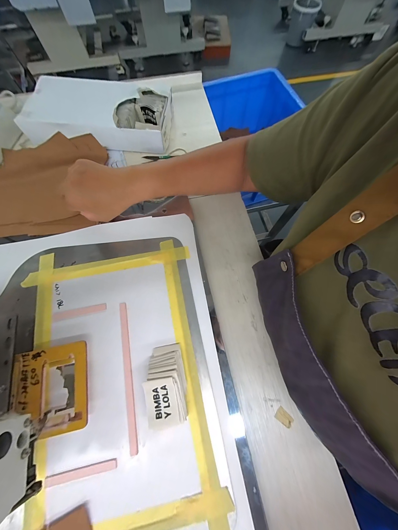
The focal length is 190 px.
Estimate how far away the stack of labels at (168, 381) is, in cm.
25.5
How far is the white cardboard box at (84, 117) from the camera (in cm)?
42.1
